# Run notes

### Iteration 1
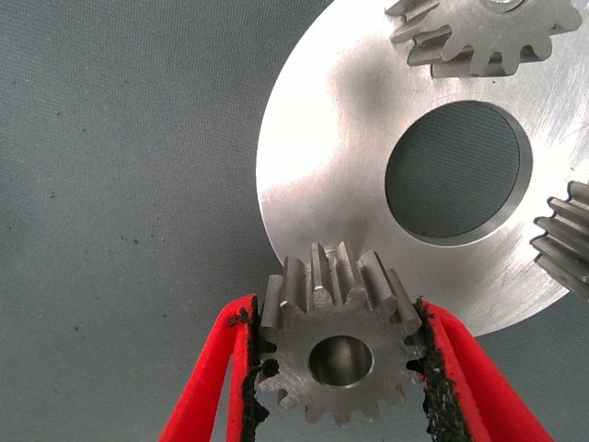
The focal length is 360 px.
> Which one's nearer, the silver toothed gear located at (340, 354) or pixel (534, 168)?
silver toothed gear located at (340, 354)
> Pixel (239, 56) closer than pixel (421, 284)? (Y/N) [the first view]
Y
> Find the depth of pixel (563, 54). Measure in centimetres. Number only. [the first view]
11.1

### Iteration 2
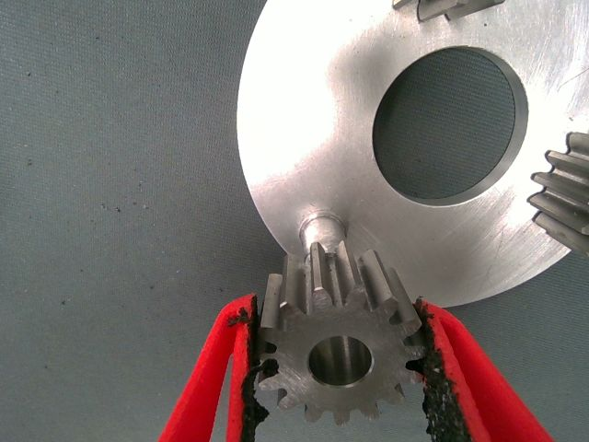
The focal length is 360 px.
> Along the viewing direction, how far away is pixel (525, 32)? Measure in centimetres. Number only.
10.8

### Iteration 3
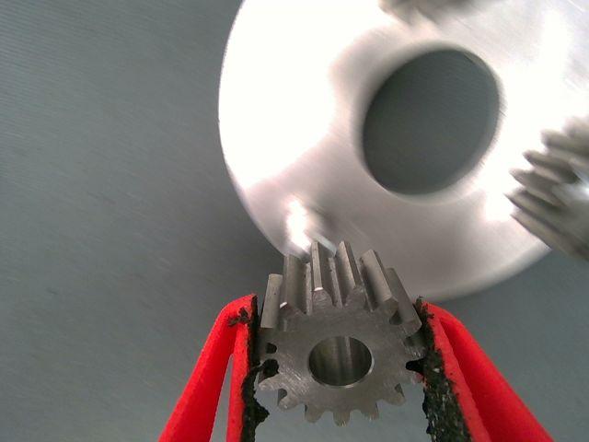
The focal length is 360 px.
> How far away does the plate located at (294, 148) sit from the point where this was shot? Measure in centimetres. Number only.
12.4
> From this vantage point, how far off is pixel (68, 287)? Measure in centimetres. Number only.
14.9
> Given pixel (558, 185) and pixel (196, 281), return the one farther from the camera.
pixel (196, 281)

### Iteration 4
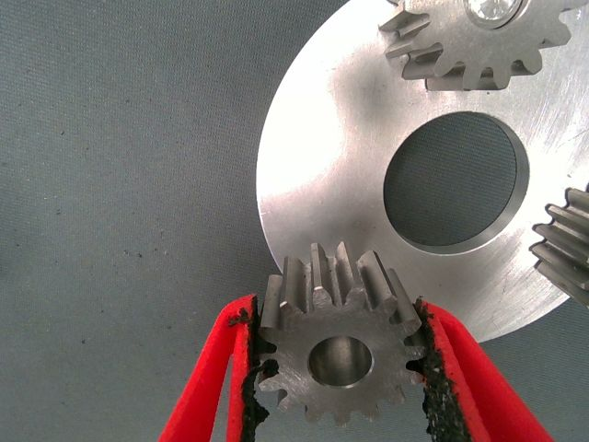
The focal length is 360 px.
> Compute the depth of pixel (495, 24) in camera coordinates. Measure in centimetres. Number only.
8.5

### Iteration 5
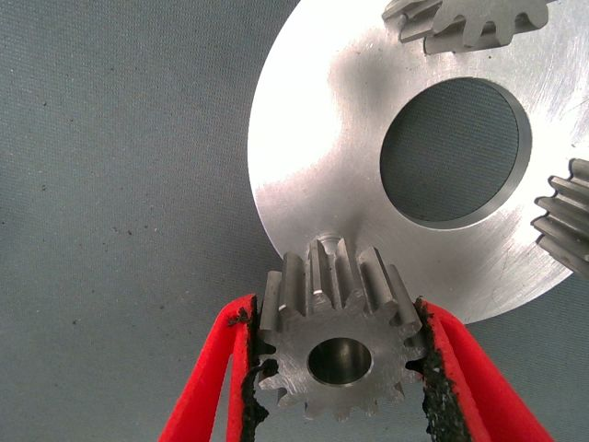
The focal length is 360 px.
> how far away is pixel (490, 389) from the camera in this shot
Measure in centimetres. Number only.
6.7
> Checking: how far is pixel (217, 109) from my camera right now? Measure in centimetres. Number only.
12.0
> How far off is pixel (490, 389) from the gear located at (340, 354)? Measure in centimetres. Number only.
3.4
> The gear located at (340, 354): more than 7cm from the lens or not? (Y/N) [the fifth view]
Y

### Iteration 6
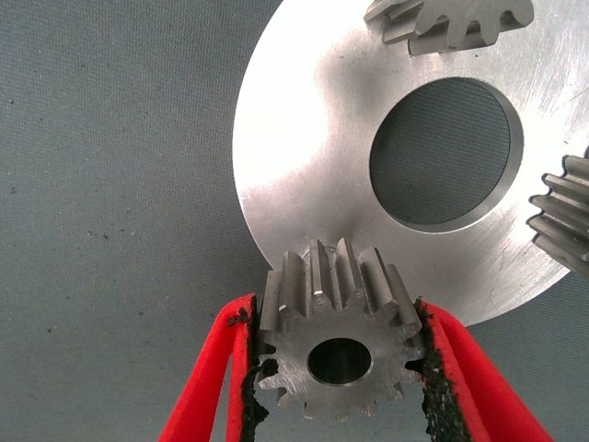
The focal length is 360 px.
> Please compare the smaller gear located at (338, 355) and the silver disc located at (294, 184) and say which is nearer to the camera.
smaller gear
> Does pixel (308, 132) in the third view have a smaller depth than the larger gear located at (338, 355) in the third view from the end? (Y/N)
N
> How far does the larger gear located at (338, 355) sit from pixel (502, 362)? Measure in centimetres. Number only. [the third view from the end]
11.6
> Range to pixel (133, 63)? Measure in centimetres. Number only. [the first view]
11.6
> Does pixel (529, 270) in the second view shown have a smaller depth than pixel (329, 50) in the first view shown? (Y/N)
N
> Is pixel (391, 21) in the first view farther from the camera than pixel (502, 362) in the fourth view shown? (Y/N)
N
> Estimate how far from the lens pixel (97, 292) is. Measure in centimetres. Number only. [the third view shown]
15.1
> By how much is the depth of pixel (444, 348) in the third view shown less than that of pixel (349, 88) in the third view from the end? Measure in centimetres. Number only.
4.2
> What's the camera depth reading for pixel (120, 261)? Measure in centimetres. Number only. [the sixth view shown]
13.3
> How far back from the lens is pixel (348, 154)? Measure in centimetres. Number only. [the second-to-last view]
12.1
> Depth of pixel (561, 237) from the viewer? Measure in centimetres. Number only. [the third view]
11.2
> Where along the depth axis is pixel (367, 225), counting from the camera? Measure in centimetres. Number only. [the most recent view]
12.4
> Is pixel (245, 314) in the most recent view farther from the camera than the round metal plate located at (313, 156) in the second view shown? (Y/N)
N
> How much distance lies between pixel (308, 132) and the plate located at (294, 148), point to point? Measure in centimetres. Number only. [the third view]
0.7
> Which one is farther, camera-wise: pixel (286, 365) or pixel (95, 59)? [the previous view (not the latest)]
pixel (95, 59)
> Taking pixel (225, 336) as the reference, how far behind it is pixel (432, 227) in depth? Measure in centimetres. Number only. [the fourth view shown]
6.0
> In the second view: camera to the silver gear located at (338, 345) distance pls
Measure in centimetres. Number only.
8.9
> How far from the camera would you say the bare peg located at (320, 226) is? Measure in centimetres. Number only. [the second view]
12.4
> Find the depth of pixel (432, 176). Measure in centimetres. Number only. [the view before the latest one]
13.0
